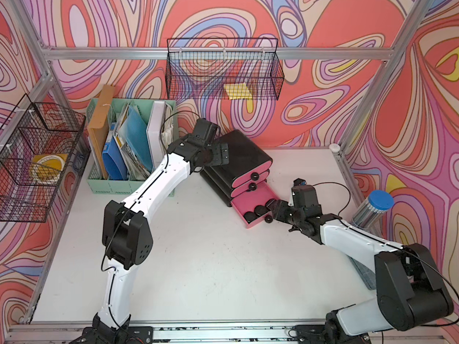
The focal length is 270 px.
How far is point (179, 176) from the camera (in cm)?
62.3
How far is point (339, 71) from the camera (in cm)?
98.6
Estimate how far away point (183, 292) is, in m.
0.84
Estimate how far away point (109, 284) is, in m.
0.60
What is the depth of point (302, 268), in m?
0.89
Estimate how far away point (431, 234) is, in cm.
78.1
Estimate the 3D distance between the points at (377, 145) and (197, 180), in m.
0.71
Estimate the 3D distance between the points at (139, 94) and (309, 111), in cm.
70.1
